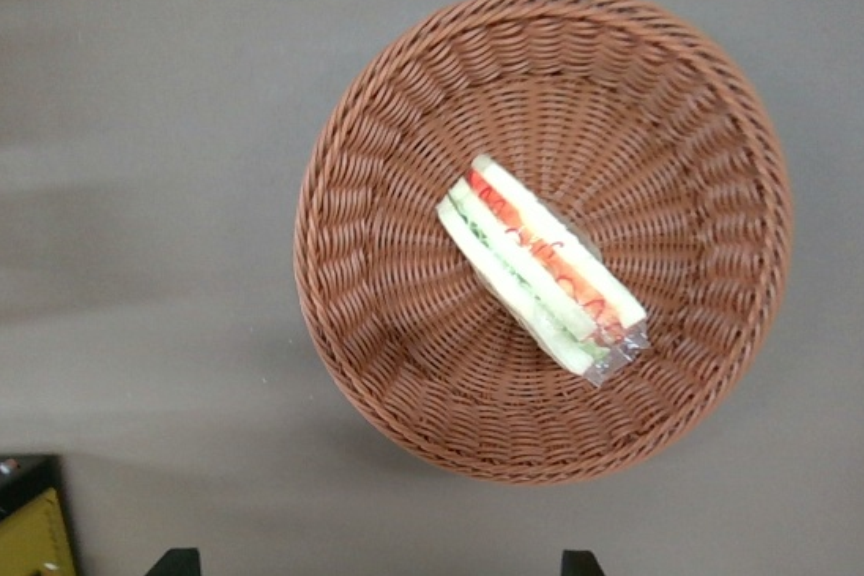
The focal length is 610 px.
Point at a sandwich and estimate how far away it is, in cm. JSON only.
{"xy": [540, 264], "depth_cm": 32.5}
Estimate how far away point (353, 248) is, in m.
0.401
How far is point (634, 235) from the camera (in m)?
0.391
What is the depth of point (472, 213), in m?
0.359
